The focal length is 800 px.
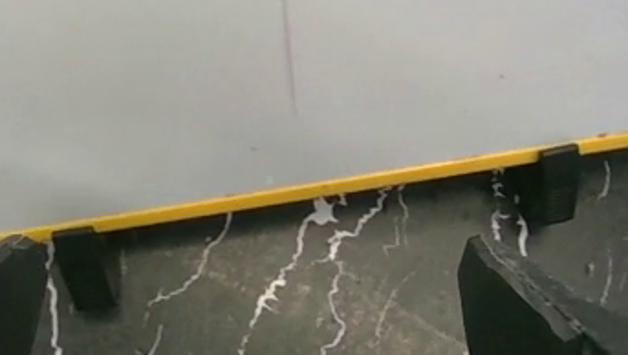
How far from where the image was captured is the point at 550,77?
0.25m

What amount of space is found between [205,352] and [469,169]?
0.11 m

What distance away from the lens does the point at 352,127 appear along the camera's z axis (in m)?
0.25

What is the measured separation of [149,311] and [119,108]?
3.08 inches

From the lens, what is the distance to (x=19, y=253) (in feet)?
0.45

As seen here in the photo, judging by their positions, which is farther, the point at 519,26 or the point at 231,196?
the point at 231,196

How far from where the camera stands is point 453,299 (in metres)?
0.28

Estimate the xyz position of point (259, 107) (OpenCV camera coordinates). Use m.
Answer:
(-0.017, -0.021, 0.239)

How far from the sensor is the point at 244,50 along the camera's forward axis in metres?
0.23

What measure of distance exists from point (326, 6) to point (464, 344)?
0.13 meters

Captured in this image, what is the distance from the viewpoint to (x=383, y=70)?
238 mm

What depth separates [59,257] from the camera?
10.02 inches

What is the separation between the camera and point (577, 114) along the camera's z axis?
260 millimetres

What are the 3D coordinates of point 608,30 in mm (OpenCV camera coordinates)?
(89, -45, 241)

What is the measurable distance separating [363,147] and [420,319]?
6.8 cm

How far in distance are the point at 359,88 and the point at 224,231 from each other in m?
0.08

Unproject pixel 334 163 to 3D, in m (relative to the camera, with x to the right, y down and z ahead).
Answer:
(0.006, -0.004, 0.256)

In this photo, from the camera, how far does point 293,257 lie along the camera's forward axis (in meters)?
0.28
